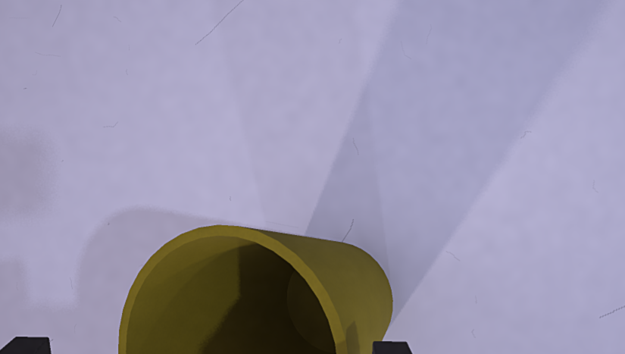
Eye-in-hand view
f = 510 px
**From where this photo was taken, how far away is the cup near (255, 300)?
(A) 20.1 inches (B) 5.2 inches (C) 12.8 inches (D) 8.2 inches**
D

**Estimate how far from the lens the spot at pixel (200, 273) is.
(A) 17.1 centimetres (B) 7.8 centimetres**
A

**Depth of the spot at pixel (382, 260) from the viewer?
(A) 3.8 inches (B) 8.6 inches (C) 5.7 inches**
B

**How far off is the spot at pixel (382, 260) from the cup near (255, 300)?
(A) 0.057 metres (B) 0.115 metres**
A

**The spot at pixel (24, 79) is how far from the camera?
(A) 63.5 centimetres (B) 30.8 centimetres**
B

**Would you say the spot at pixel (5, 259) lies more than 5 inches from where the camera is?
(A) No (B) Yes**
B

